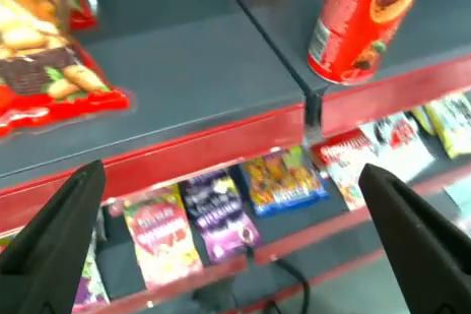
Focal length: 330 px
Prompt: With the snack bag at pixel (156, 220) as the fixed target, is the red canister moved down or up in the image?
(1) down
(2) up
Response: 1

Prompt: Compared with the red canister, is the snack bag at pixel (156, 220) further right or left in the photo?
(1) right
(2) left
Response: 2

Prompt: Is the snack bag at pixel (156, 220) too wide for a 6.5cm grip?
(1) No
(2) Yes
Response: 2

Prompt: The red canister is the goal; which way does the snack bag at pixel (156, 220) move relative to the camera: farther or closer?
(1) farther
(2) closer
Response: 2

